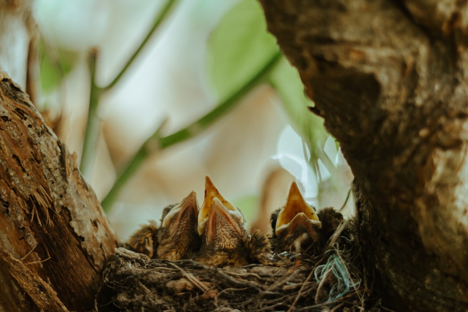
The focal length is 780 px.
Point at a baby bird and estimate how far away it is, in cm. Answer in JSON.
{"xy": [226, 234], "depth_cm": 39.5}
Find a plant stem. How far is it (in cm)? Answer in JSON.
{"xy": [187, 130], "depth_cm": 43.9}
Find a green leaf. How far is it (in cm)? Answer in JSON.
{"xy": [301, 112], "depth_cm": 46.5}
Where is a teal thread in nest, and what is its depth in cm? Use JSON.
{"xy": [338, 275], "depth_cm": 32.5}
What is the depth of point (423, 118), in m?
0.272
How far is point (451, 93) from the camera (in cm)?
27.0
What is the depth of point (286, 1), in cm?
26.5
